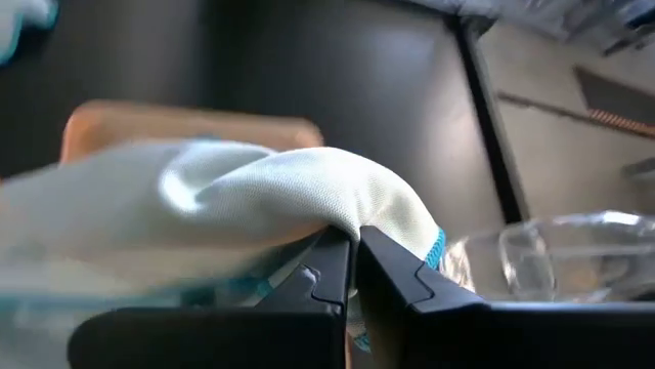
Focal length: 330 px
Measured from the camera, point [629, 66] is 316 centimetres away.
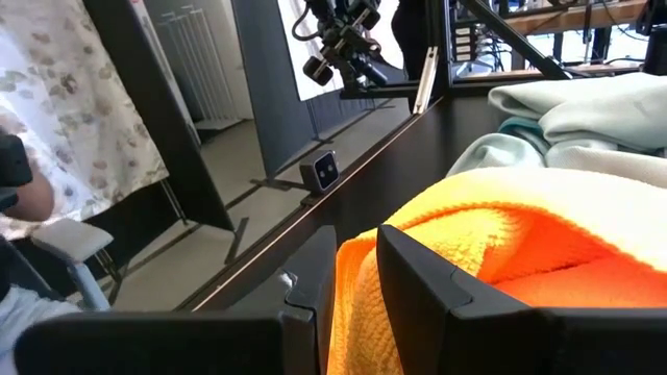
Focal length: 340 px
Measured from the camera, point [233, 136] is 385 centimetres away.
